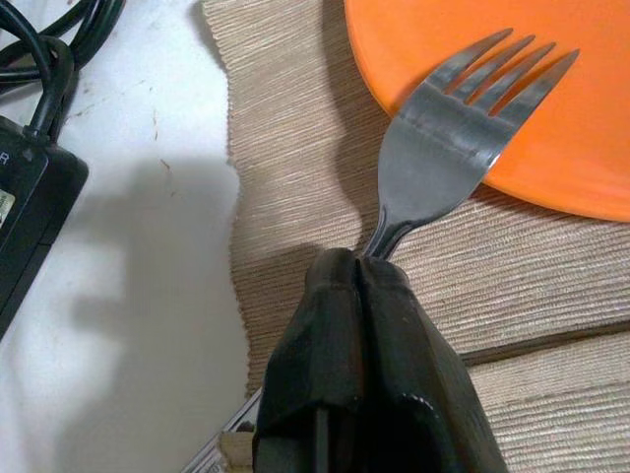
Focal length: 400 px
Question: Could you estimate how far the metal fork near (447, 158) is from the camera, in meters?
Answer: The depth is 0.111 m.

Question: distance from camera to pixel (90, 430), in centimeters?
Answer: About 16.6 cm from the camera.

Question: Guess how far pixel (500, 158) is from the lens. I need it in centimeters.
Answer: Looks like 11.2 cm.

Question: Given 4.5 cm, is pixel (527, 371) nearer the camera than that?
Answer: no

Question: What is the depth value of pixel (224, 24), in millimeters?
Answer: About 173 mm.

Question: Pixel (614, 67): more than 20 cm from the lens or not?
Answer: no

